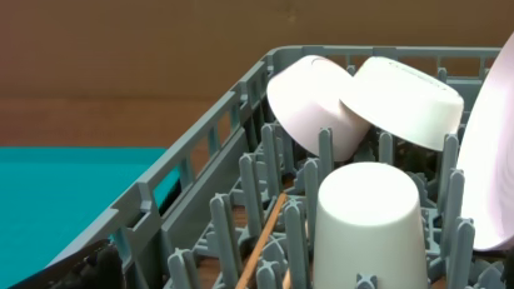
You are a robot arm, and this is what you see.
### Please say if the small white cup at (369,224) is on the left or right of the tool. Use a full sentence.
To bring the tool in line with the small white cup at (369,224), nudge it right.

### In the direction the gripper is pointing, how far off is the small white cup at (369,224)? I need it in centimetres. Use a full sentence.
Looking down the gripper's axis, the fingertips are behind the small white cup at (369,224) by 8.9 centimeters.

